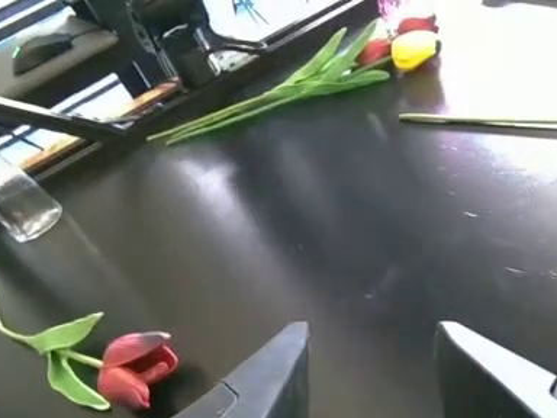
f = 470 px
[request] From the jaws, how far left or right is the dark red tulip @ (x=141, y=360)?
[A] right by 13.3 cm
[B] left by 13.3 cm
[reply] [B] left by 13.3 cm
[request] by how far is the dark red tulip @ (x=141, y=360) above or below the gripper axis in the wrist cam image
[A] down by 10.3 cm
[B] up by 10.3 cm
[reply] [A] down by 10.3 cm
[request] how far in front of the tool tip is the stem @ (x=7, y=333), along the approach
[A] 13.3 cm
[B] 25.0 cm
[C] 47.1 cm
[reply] [B] 25.0 cm
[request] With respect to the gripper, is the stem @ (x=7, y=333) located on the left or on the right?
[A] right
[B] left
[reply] [B] left
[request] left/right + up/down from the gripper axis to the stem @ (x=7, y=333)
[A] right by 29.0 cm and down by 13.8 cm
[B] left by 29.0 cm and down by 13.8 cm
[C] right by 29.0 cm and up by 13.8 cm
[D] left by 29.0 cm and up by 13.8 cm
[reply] [B] left by 29.0 cm and down by 13.8 cm
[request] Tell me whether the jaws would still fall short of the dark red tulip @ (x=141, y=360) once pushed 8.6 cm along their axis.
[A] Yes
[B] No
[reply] [A] Yes
